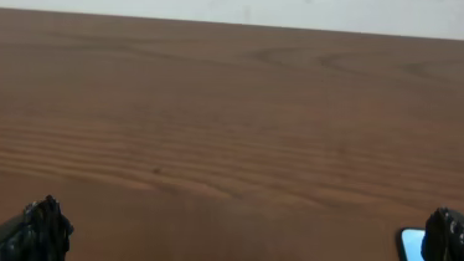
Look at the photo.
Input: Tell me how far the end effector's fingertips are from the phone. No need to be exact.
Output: 24 cm.
